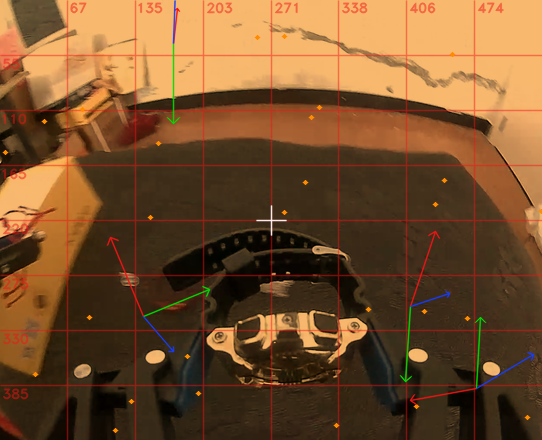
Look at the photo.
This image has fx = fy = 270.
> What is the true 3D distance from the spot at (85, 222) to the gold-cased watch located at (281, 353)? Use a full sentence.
The spot at (85, 222) and the gold-cased watch located at (281, 353) sit about 411 mm from each other.
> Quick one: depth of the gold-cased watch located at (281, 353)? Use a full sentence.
The estimated depth of the gold-cased watch located at (281, 353) from the camera is 78 mm.
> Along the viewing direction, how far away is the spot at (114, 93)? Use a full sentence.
From where the picture was taken, the spot at (114, 93) is about 1232 mm away.
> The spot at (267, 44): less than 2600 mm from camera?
yes
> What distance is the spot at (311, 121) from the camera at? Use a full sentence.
The camera's distance to the spot at (311, 121) comes out to 1341 mm.
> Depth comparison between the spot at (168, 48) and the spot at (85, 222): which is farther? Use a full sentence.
Comparing the spot at (85, 222) and the spot at (168, 48), the more distant object is the spot at (168, 48).
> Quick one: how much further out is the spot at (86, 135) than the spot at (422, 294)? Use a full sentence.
The range offset of the spot at (86, 135) beyond the spot at (422, 294) is 892 mm.
